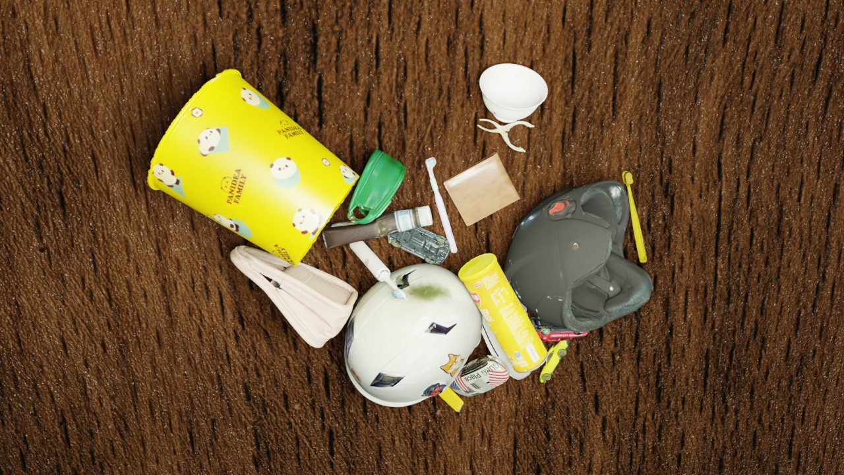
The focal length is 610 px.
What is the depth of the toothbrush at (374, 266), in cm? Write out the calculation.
Edge pixels: (354, 242), (403, 299)
Physical span across the view ≈ 13.1 cm
Span in pixels = √((403 − 354)² + (299 − 242)²) = 75 px
Distance = focal length × physical span ÷ span in pixels = 610 × 13.1 ÷ 75 = 106.5 cm
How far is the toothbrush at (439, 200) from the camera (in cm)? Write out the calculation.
Edge pixels: (429, 157), (452, 253)
Physical span across the view ≈ 18.6 cm
Span in pixels = √((452 − 429)² + (253 − 157)²) = 99 px
Distance = focal length × physical span ÷ span in pixels = 610 × 18.6 ÷ 99 = 114.6 cm
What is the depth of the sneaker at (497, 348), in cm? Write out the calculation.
Edge pixels: (482, 320), (529, 374)
Physical span across the view ≈ 13.8 cm
Span in pixels = √((529 − 482)² + (374 − 320)²) = 72 px
Distance = focal length × physical span ÷ span in pixels = 610 × 13.8 ÷ 72 = 116.9 cm
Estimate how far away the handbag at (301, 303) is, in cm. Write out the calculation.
Edge pixels: (242, 245), (334, 337)
Physical span across the view ≈ 22.9 cm
Span in pixels = √((334 − 242)² + (337 − 245)²) = 130 px
Distance = focal length × physical span ÷ span in pixels = 610 × 22.9 ÷ 130 = 107.5 cm
